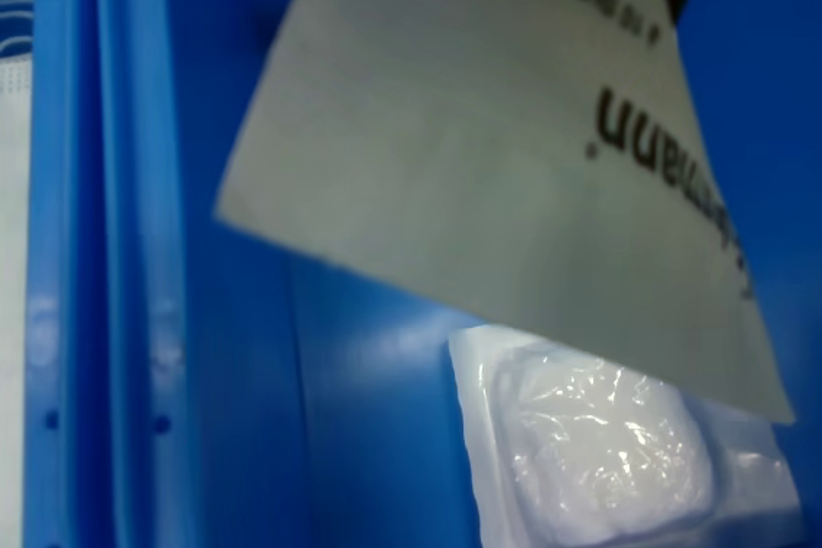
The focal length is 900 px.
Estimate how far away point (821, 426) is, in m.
0.226
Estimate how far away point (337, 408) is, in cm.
25.8
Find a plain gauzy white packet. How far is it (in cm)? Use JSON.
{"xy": [598, 465], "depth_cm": 22.2}
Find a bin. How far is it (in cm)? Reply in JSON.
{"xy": [286, 414], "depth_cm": 22.8}
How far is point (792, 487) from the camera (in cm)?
24.2
